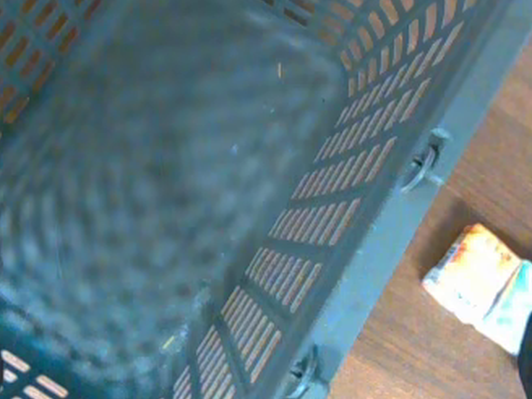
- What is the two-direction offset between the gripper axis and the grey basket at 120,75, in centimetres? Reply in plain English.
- Aligning the claw with the grey basket at 120,75 in the gripper's own frame takes 12.8 centimetres to the left and 7.0 centimetres down.
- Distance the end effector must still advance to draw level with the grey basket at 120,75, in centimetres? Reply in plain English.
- Measured along the approach axis, the fingertips are short of the grey basket at 120,75 by 38.4 centimetres.
